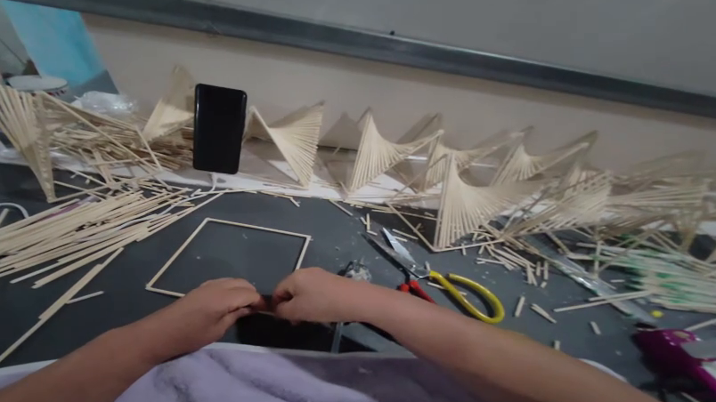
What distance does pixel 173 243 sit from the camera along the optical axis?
33.3 centimetres

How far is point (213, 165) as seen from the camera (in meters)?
0.45

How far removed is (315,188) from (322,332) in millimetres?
341

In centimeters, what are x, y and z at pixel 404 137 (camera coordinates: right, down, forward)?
(8.5, -16.8, 66.0)

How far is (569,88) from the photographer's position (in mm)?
615

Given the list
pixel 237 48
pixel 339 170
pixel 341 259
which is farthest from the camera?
pixel 339 170

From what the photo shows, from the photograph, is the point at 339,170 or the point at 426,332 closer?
the point at 426,332

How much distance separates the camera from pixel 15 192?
12.62 inches

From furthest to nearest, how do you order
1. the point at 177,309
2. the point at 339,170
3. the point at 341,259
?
the point at 339,170 → the point at 341,259 → the point at 177,309

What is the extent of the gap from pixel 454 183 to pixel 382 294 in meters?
0.32

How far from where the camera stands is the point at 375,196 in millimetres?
577

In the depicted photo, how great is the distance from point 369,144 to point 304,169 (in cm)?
13.1

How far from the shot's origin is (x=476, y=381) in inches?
8.33

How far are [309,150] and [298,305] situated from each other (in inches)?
15.04

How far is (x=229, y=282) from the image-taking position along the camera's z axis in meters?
0.26

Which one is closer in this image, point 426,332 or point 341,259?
point 426,332

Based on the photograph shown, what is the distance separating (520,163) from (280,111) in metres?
0.50

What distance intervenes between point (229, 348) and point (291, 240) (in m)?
0.21

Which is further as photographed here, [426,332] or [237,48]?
[237,48]

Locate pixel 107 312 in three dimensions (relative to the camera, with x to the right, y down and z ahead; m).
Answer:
(-0.265, 0.154, 0.228)

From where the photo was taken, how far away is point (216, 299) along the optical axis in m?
0.23

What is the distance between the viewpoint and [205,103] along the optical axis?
1.373 feet

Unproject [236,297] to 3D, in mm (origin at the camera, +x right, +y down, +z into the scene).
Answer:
(-116, 123, 241)
